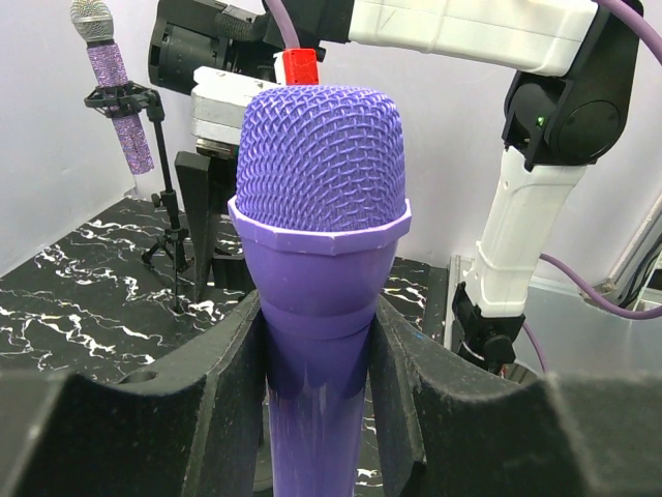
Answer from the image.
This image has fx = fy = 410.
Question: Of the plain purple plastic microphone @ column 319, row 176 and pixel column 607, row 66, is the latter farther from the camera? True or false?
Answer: True.

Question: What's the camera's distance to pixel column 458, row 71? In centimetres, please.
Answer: 63.0cm.

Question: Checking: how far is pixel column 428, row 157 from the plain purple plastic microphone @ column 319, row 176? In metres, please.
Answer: 0.674m.

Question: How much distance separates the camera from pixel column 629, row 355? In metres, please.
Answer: 0.641m.

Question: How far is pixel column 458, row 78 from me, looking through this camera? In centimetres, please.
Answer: 63.5cm.

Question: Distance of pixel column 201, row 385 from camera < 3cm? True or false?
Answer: False.

